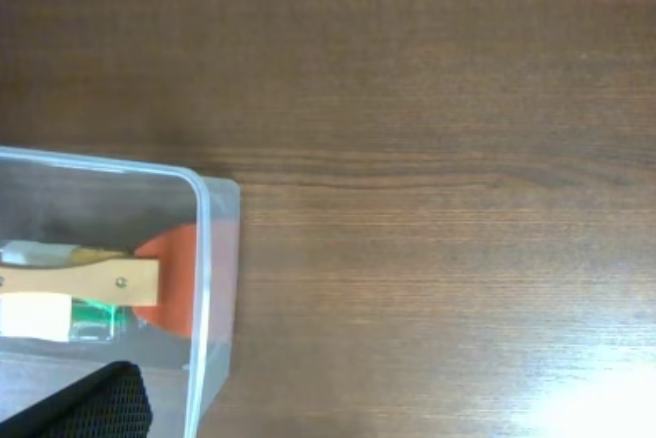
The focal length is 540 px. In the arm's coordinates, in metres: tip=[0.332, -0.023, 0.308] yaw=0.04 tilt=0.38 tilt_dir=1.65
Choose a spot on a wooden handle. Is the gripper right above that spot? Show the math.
Wooden handle: pixel (114, 282)
Going straight down, the gripper lands at: (409, 217)
Error right in the image ≈ -0.211 m
Error up in the image ≈ -0.045 m
Image right, in the arm's axes = (cos(yaw), sin(yaw)) = (cos(0.04), sin(0.04)) = (0.999, 0.040)
Image up, in the arm's axes = (-sin(yaw), cos(yaw)) = (-0.040, 0.999)
Move = error right × image right + error up × image up = -0.211 × (0.999, 0.040) + (-0.045) × (-0.040, 0.999) = (-0.209, -0.053) m
Target = tip + move = (0.332, -0.023) + (-0.209, -0.053) = (0.123, -0.076) m
Distance to move = √((-0.209)² + (-0.053)²) = 0.216 m
Lined up (within 0.02 m)? 0.216 ≥ 0.02, so no
